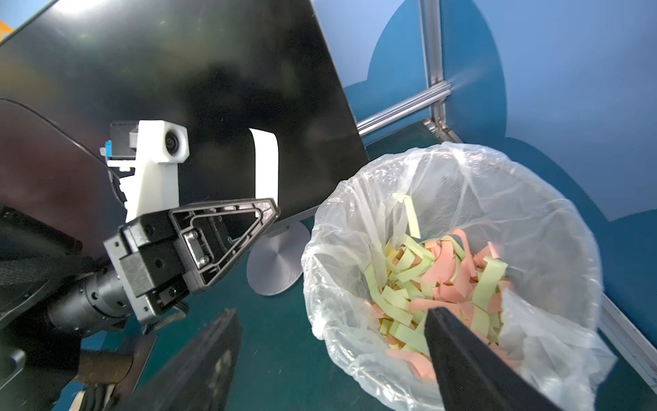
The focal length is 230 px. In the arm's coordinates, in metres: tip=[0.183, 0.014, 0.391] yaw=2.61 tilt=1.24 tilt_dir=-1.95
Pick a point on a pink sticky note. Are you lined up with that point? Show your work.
Pink sticky note: pixel (421, 304)
Spot straight below the gripper: (391, 373)
Gap right in the image ≈ 0.028 m
Gap up in the image ≈ 0.096 m
Image right, in the arm's axes = (cos(yaw), sin(yaw)) = (cos(2.61), sin(2.61)) = (-0.862, 0.507)
Image up, in the arm's axes = (-sin(yaw), cos(yaw)) = (-0.507, -0.862)
Move = gap right × image right + gap up × image up = 0.028 × (-0.862, 0.507) + 0.096 × (-0.507, -0.862) = (-0.073, -0.069) m
Target = tip + move = (0.183, 0.014) + (-0.073, -0.069) = (0.110, -0.055) m
Length of the move = √((-0.073)² + (-0.069)²) = 0.100 m
Lined up (within 0.02 m)? 0.100 ≥ 0.02, so no
